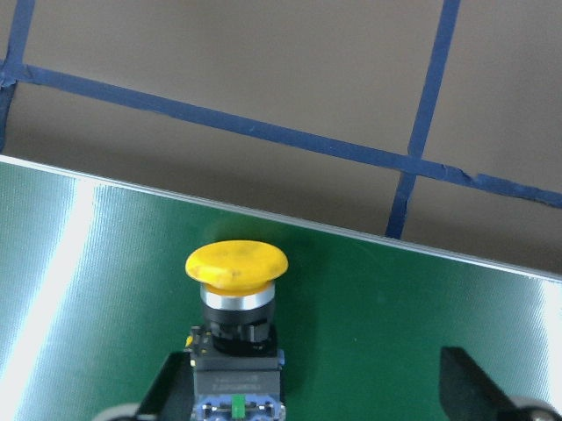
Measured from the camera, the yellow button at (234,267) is 6 inches away.
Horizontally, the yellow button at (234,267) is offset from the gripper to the left.
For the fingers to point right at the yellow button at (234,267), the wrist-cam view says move up.
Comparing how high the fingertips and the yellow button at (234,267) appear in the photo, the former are lower.
